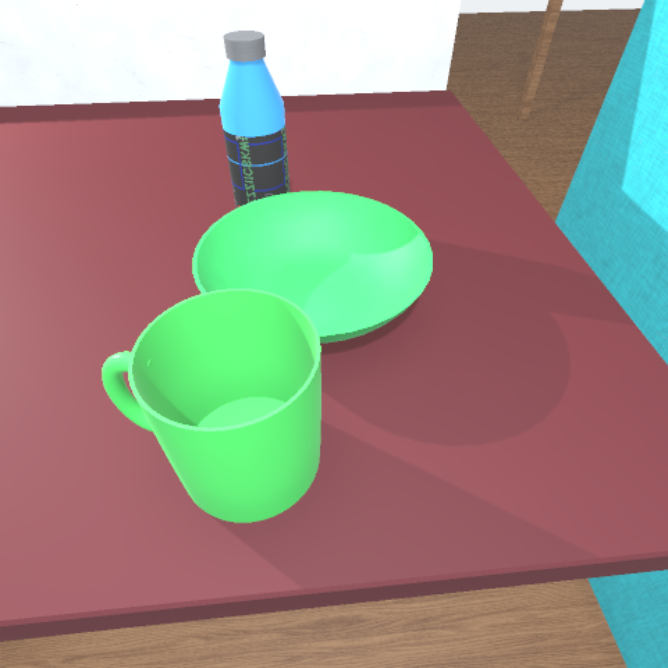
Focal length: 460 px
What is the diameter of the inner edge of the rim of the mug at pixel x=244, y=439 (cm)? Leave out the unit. 8.3
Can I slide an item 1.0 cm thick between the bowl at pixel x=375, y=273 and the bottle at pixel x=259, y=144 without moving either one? no
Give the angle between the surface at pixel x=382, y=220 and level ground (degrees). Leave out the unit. 59
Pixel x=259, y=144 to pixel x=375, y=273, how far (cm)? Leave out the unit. 14.1
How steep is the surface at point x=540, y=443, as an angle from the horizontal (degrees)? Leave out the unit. 0
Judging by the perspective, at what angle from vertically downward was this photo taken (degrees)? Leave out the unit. 44
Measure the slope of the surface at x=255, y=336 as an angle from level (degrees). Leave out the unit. 89
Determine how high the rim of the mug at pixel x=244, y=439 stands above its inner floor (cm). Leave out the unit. 9.0
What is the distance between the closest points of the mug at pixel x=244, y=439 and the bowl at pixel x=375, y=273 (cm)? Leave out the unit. 1.8
